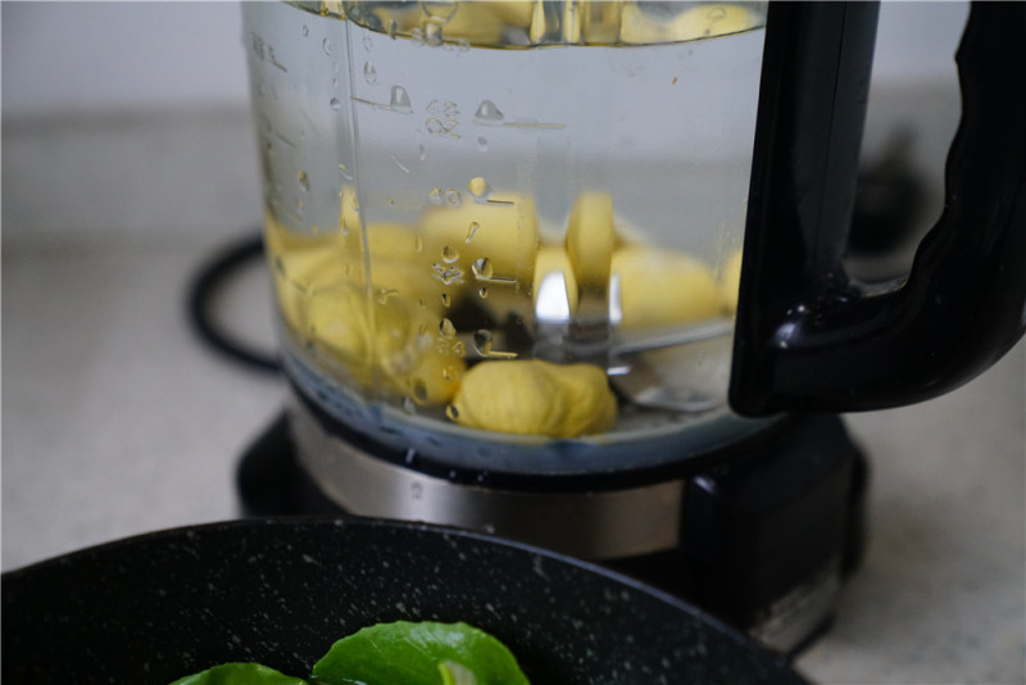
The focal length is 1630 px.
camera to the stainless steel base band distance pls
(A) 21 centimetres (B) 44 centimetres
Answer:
B
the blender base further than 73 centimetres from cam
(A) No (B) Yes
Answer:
A
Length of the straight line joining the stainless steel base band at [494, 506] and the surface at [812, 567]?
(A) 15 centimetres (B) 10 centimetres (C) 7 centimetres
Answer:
B
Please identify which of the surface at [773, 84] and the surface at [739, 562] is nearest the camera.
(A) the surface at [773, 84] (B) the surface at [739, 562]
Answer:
A
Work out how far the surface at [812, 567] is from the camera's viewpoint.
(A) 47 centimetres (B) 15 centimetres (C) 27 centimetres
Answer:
A
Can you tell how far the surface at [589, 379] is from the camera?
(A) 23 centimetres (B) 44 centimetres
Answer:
B
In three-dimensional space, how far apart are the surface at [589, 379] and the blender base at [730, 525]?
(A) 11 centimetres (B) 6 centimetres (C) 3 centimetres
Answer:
B
